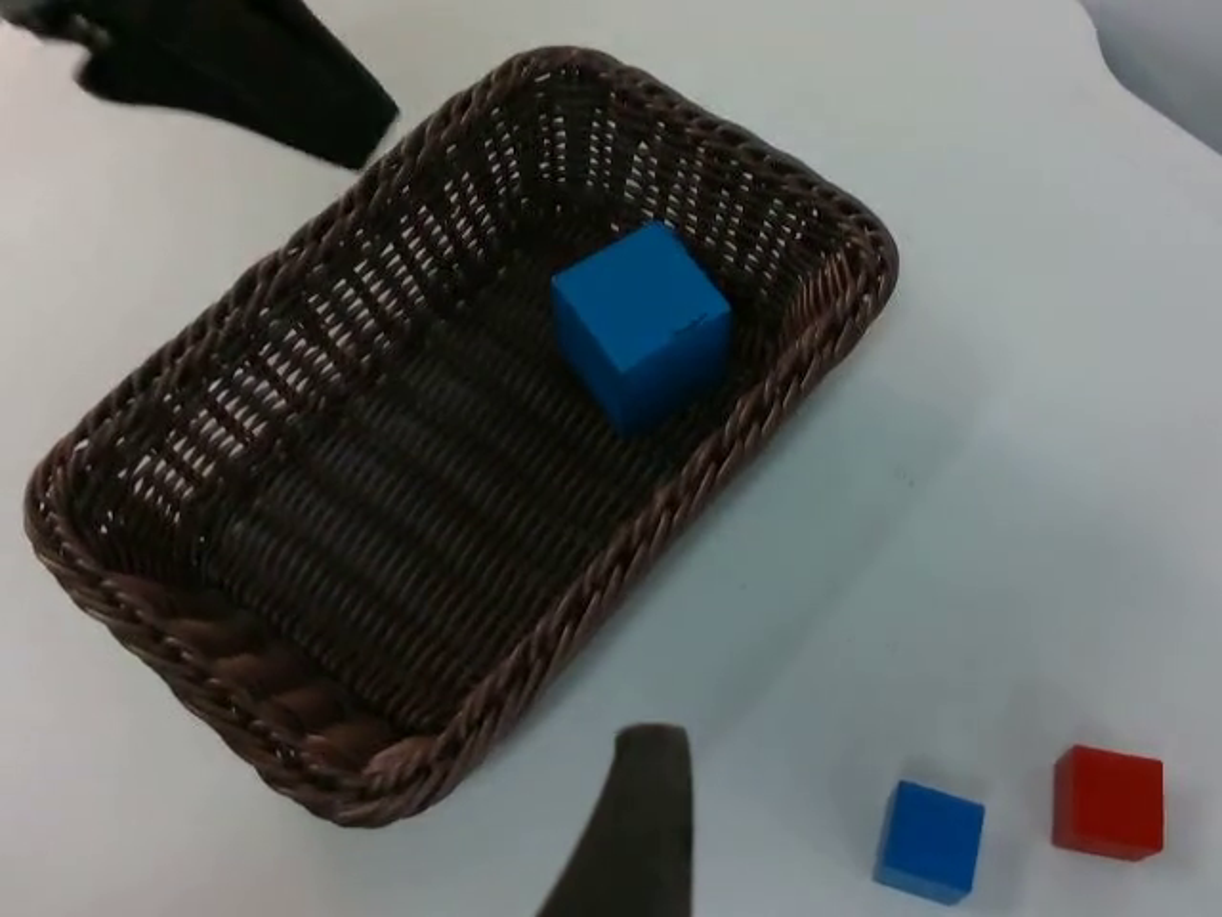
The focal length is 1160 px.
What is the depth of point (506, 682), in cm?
36.5
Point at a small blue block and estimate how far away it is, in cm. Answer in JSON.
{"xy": [930, 837], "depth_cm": 38.0}
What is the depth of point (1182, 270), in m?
0.51
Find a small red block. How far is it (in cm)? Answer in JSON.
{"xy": [1108, 803], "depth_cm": 38.5}
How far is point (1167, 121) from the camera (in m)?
0.55
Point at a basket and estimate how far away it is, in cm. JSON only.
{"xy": [170, 593], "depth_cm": 41.2}
